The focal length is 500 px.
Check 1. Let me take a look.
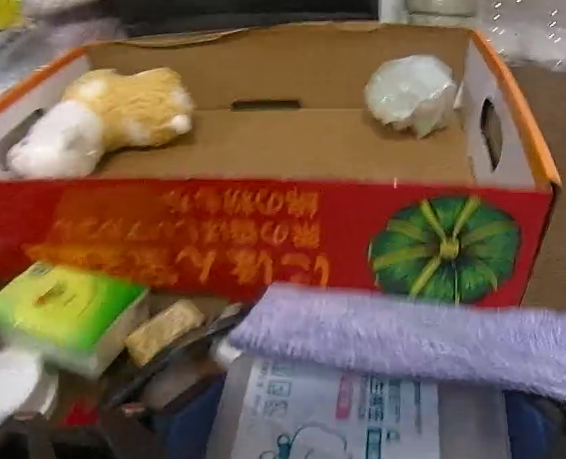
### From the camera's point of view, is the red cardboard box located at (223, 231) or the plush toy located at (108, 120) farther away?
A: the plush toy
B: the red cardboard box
A

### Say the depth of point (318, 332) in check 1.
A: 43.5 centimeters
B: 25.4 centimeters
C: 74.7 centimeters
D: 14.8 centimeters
D

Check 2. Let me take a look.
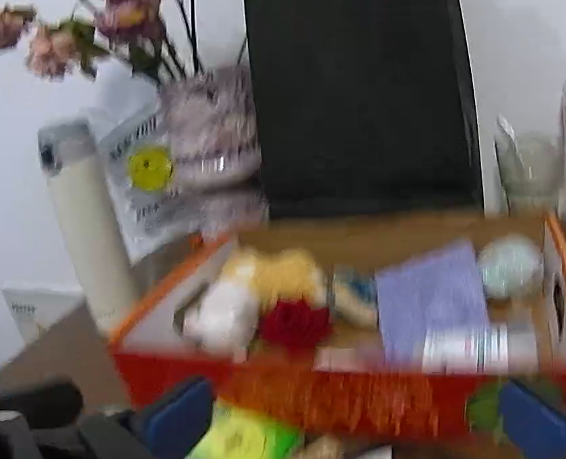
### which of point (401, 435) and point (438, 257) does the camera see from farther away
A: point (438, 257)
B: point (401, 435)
A

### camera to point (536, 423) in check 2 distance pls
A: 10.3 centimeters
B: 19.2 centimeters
A

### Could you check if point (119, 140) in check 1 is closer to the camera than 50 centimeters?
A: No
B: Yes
B

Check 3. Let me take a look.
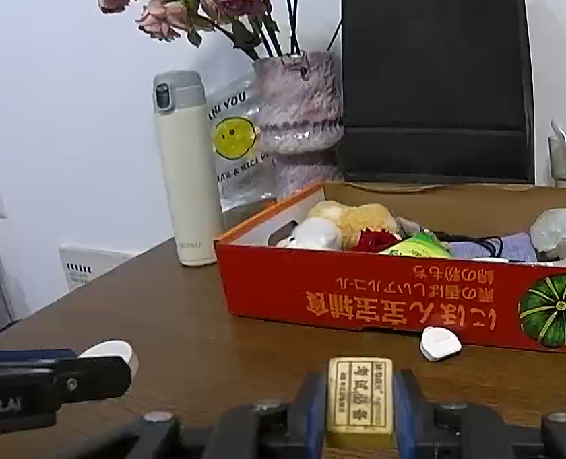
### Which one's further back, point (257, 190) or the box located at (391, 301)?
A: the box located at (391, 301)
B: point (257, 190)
B

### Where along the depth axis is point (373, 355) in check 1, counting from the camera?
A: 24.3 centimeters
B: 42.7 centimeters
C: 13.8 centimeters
C

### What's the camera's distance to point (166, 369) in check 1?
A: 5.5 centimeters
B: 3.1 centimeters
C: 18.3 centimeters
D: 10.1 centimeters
C

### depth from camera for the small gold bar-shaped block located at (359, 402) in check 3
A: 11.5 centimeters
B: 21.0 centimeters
A

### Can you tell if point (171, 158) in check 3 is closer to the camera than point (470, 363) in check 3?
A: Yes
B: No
B

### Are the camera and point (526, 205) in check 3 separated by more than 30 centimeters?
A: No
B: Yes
B

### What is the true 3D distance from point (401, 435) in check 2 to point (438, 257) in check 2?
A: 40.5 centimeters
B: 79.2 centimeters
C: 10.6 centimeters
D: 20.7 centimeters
D

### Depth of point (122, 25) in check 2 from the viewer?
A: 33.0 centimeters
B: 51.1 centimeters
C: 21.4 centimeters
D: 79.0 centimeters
B

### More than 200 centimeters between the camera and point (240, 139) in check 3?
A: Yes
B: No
B

